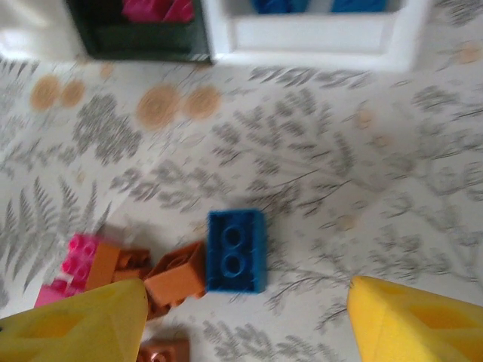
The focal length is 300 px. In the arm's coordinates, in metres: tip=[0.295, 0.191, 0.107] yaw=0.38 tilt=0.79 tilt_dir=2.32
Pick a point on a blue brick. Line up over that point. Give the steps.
Blue brick: pixel (236, 250)
Going straight down, the gripper lands at: (299, 280)
Error right in the picture ≈ -0.033 m
Error up in the picture ≈ 0.017 m
Picture right, in the arm's axes = (cos(yaw), sin(yaw)) = (cos(0.38), sin(0.38)) = (0.929, 0.371)
Picture up, in the arm's axes = (-sin(yaw), cos(yaw)) = (-0.371, 0.929)
Move = error right * picture right + error up * picture up = -0.033 * (0.929, 0.371) + 0.017 * (-0.371, 0.929) = (-0.037, 0.004) m
New position = tip + move = (0.295, 0.191) + (-0.037, 0.004) = (0.258, 0.195) m
Distance to move = sqrt((-0.037)^2 + 0.004^2) = 0.037 m
Lined up to begin with (within 0.02 m)? 0.037 >= 0.02, so no
